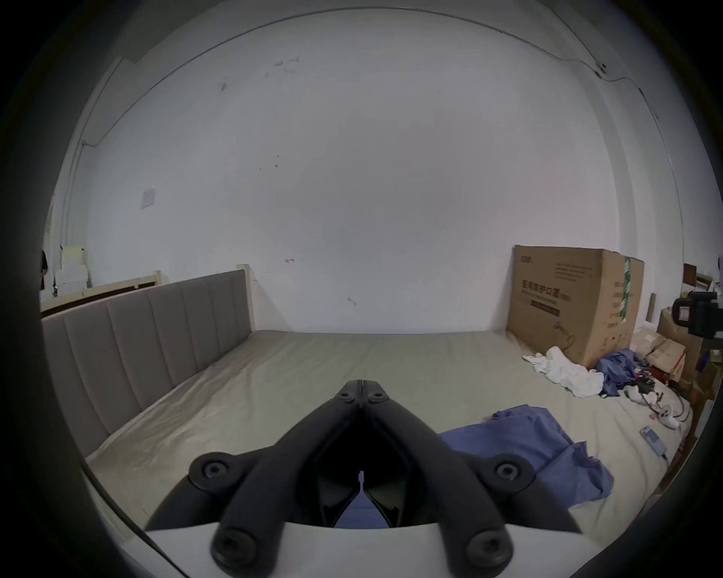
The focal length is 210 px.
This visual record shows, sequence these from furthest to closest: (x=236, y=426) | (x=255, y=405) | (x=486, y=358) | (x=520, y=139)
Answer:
(x=520, y=139) → (x=486, y=358) → (x=255, y=405) → (x=236, y=426)

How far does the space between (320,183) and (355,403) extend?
1.131 m

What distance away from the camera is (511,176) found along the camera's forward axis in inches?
36.46

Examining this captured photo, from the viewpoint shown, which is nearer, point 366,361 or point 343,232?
point 366,361

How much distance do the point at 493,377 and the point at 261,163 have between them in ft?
5.014

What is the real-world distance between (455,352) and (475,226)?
66.3 cm

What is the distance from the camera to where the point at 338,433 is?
69 mm

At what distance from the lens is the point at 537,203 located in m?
0.940

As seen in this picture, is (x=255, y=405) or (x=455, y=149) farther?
(x=455, y=149)

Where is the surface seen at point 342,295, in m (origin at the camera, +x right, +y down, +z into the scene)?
(-0.101, 0.033, 1.111)

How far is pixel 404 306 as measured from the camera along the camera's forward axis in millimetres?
1101

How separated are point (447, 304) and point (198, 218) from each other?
1614mm

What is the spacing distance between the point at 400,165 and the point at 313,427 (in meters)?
1.163

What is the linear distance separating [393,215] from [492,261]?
0.603m

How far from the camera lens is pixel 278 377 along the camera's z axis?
0.671m

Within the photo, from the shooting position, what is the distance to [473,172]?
3.112ft

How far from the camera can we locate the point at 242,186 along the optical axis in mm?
1033

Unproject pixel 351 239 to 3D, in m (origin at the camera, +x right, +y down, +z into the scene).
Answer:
(-0.054, -0.252, 1.060)

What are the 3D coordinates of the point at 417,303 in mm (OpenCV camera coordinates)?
(289, 74, 1095)

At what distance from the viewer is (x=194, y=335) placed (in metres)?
0.652

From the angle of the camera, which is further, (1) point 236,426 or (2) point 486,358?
(2) point 486,358

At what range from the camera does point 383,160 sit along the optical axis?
975 millimetres

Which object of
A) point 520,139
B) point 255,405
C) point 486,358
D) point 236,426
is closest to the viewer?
point 236,426
